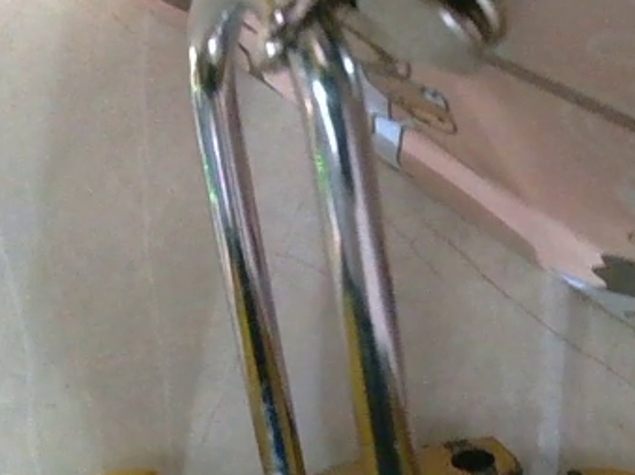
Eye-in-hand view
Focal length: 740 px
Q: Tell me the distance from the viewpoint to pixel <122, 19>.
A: roughly 10.7cm
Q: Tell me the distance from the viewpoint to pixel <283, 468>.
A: roughly 8.2cm
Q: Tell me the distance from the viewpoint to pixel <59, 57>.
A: roughly 10.6cm
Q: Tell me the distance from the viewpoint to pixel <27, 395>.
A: roughly 9.9cm
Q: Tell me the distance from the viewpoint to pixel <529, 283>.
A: roughly 9.8cm
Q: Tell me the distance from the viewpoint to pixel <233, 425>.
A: roughly 9.7cm
